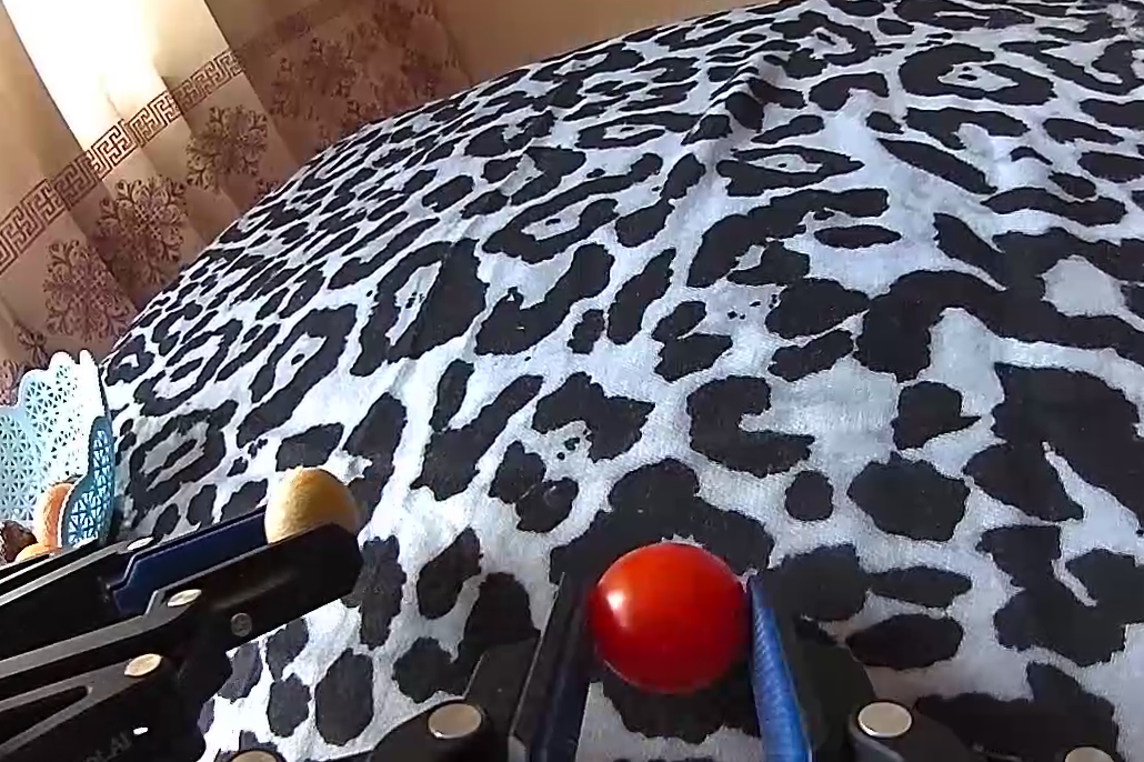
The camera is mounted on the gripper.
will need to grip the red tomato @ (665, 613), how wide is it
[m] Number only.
0.03
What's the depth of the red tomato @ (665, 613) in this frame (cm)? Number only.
11
